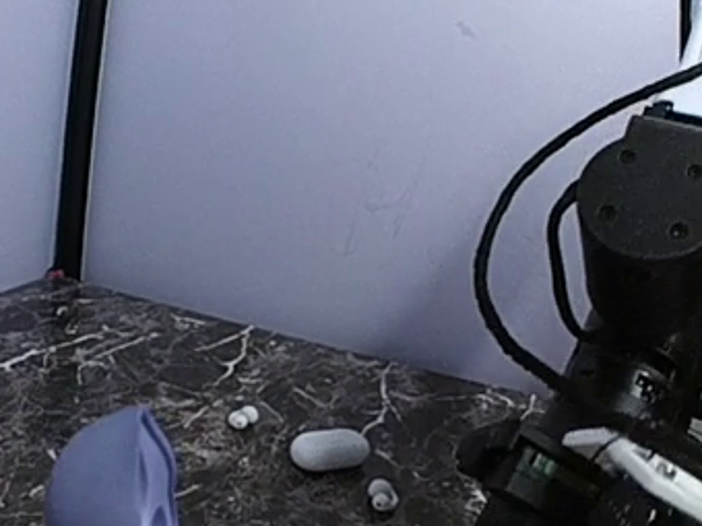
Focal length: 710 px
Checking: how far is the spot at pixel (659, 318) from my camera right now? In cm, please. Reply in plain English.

Looking through the camera, the spot at pixel (659, 318) is about 25.6 centimetres away.

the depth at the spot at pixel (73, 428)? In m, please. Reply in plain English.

Looking through the camera, the spot at pixel (73, 428) is about 0.534 metres away.

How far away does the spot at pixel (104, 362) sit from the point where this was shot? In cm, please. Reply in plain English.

From the viewpoint of this photo, the spot at pixel (104, 362) is 66.9 centimetres away.

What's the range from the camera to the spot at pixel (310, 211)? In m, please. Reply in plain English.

Seen from the camera, the spot at pixel (310, 211) lies at a depth of 0.886 metres.

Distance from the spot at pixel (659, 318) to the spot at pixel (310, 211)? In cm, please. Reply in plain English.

From the spot at pixel (310, 211) to the spot at pixel (659, 318) it is 65.9 centimetres.

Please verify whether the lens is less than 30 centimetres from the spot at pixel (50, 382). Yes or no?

No

